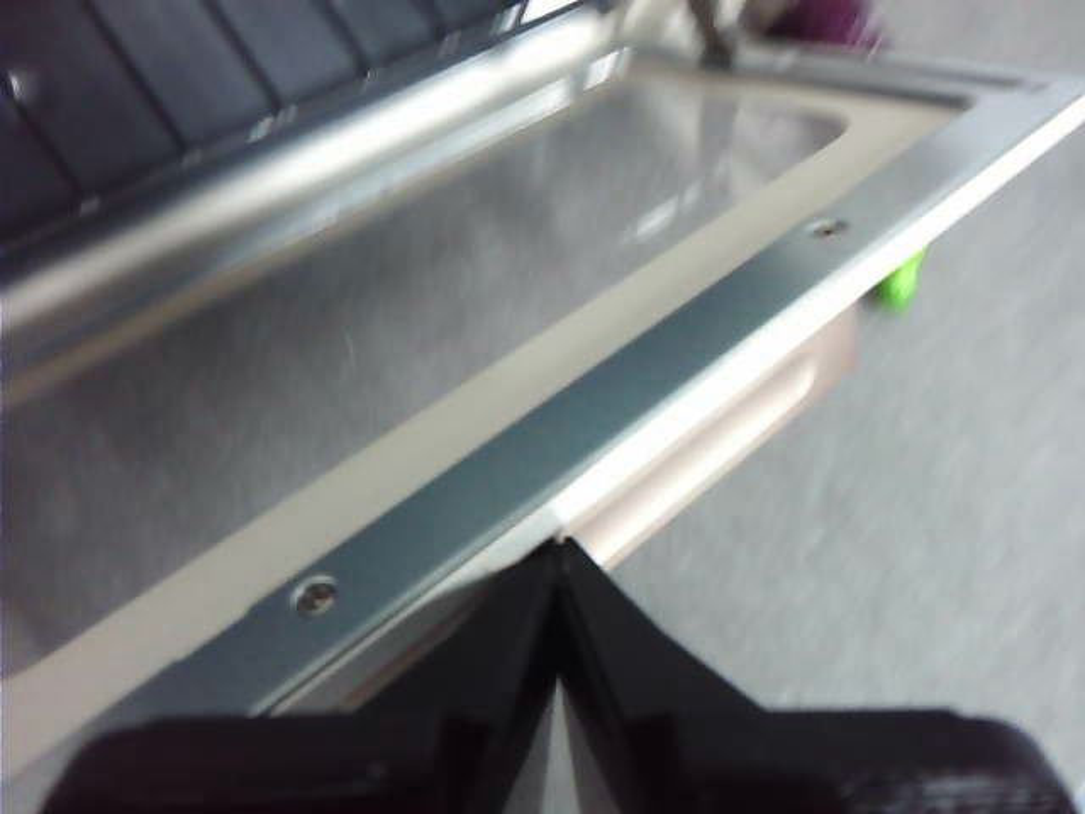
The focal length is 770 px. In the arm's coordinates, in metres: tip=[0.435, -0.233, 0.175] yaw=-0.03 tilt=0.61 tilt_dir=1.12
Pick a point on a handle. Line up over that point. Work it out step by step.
Handle: pixel (728, 450)
Where the gripper would land: (436, 575)
Error right in the image ≈ 0.049 m
Error up in the image ≈ 0.029 m
Image right, in the arm's axes = (cos(yaw), sin(yaw)) = (cos(-0.03), sin(-0.03)) = (1.000, -0.030)
Image up, in the arm's axes = (-sin(yaw), cos(yaw)) = (0.030, 1.000)
Move = error right × image right + error up × image up = 0.049 × (1.000, -0.030) + 0.029 × (0.030, 1.000) = (0.050, 0.028) m
Target = tip + move = (0.435, -0.233) + (0.050, 0.028) = (0.485, -0.205) m
Length of the move = √(0.050² + 0.028²) = 0.057 m
Already lined up (within 0.02 m)? 0.057 ≥ 0.02, so no
